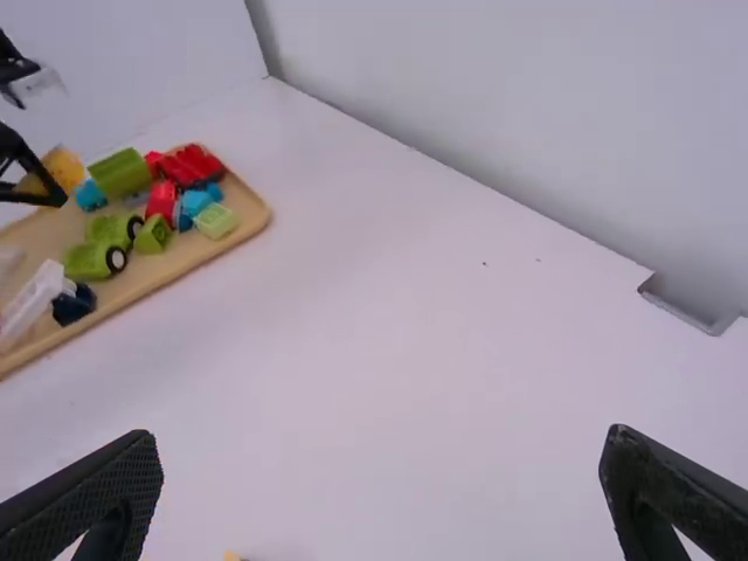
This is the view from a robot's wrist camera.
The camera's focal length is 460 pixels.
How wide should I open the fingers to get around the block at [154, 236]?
around 32 millimeters
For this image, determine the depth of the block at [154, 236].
around 498 millimeters
